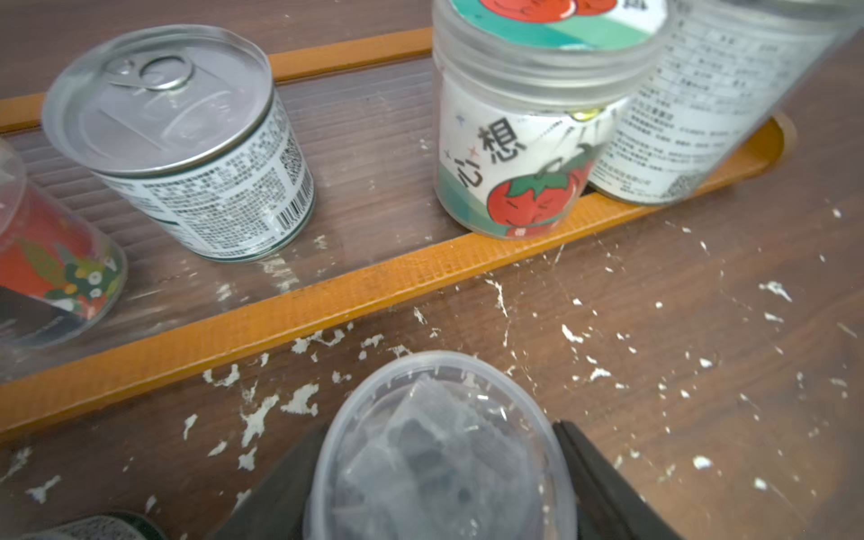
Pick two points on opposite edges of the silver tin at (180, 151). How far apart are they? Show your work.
Physical size ≈ 7.6 cm
Edge pixels: (137, 208), (259, 48)
Size in pixels = √((259 - 137)² + (208 - 48)²) = 201 px
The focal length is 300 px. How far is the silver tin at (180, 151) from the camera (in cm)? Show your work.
Depth = focal length × physical size / size in pixels = 300 × 7.6 / 201 = 11.3 cm
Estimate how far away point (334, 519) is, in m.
0.075
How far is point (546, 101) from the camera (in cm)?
9.9
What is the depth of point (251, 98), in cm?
11.6
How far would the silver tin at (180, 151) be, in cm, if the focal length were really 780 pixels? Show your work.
Depth = focal length × physical size / size in pixels = 780 × 7.6 / 201 = 29.5 cm
